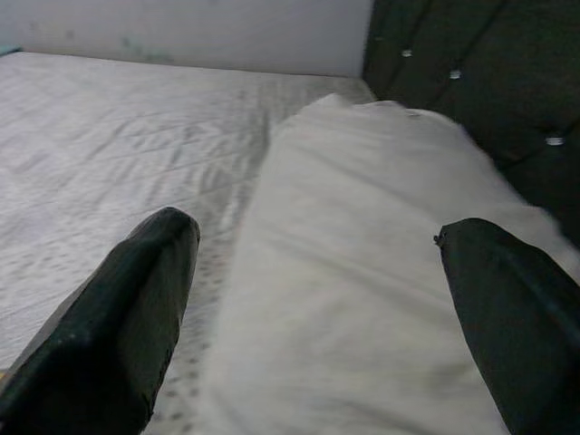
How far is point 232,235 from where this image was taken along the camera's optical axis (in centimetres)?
52.8

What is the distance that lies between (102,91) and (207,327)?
2.729ft

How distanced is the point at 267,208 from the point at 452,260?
0.278 m

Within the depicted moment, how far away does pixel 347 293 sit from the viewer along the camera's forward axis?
25.3cm

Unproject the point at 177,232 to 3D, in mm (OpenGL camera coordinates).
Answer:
(-27, -4, -86)

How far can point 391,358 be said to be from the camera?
0.221 meters

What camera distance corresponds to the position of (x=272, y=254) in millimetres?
306

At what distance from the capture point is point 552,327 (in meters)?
0.062

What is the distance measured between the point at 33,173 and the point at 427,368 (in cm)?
64.8

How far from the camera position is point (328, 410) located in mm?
215

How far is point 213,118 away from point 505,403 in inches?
34.06

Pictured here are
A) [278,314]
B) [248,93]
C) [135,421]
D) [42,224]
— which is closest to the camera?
[135,421]

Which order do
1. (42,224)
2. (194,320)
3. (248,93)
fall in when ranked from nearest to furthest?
(194,320)
(42,224)
(248,93)

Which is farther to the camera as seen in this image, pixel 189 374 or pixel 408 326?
pixel 189 374

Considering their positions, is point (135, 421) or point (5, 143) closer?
point (135, 421)

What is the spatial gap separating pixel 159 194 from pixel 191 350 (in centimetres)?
29.6

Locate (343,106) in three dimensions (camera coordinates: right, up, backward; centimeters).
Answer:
(8.1, 17.4, -58.9)

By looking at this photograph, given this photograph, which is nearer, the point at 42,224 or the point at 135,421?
the point at 135,421

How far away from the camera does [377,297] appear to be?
0.807 feet

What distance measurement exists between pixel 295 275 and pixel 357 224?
69 mm

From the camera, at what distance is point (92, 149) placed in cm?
68.3

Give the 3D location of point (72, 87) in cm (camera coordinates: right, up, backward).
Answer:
(-58.8, 34.0, -97.2)

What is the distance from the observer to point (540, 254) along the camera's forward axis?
7.5 centimetres
